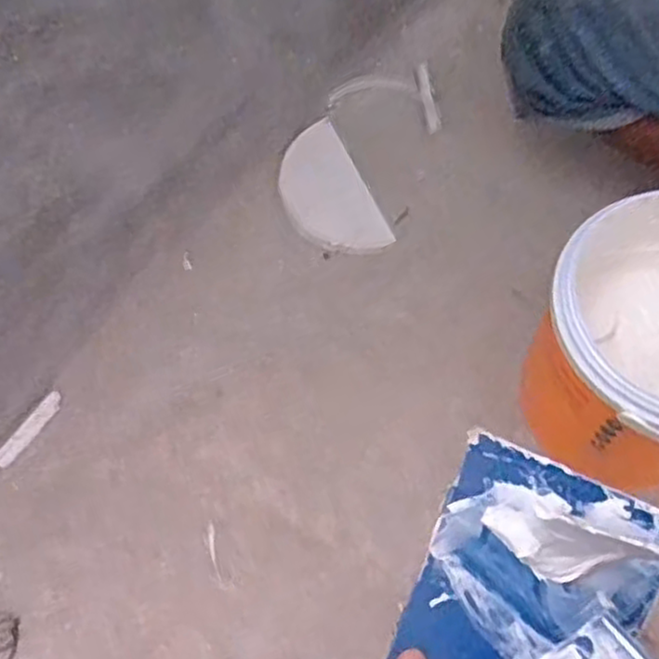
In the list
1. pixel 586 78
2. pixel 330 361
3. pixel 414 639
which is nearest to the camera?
pixel 414 639

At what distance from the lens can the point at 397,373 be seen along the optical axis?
1.911ft

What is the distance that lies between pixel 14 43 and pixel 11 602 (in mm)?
370

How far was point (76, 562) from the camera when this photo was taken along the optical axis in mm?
529

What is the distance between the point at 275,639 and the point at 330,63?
0.47 meters

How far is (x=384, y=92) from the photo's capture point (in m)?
0.69

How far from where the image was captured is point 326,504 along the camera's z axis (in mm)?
537

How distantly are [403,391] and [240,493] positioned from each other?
14.8 cm

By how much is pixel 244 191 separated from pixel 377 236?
0.12m

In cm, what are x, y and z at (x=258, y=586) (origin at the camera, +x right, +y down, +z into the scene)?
(-5.0, 18.2, 51.3)

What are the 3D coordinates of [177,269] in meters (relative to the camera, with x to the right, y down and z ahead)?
(-0.128, -0.051, 0.625)

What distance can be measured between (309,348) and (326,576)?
18.1 cm

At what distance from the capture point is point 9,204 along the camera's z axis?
0.44 meters

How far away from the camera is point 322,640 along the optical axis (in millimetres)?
494

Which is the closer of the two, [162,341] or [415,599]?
[415,599]

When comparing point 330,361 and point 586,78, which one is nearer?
point 586,78

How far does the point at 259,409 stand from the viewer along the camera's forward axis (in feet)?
1.88

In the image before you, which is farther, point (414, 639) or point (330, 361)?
point (330, 361)

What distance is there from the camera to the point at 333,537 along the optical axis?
1.725 feet

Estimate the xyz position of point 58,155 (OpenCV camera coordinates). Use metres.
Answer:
(-0.166, -0.106, 0.456)

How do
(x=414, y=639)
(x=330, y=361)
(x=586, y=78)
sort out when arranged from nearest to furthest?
1. (x=414, y=639)
2. (x=586, y=78)
3. (x=330, y=361)

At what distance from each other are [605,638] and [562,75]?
15.54 inches

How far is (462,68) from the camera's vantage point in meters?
0.70
